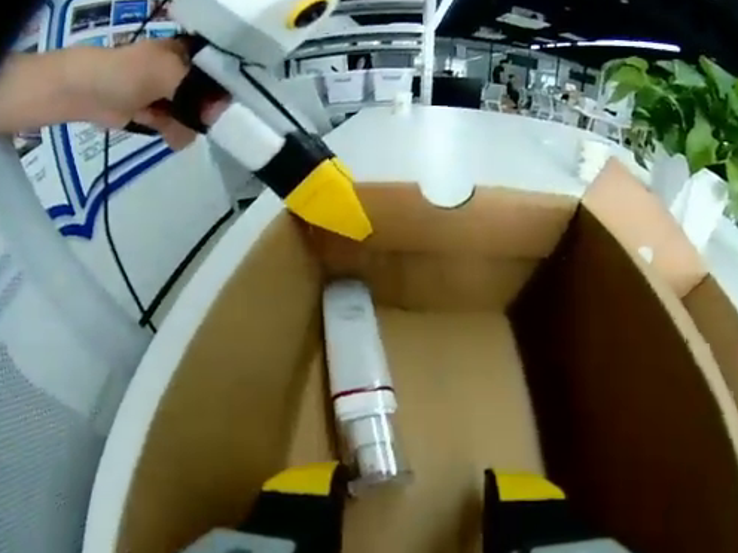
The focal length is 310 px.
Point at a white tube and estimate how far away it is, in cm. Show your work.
Pixel: (362, 385)
Opposite edges: (331, 389), (389, 377)
Size in pixels = sqrt((389 - 331)^2 + (389 - 377)^2) = 59 px
Actual size ≈ 2.7 cm
Distance from the camera = focal length * actual size / size in pixels = 310 * 2.7 / 59 = 14.2 cm
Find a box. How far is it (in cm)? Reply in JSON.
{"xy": [567, 344], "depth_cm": 15.9}
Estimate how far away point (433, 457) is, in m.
0.139
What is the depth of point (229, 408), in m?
0.096
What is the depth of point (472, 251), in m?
0.173
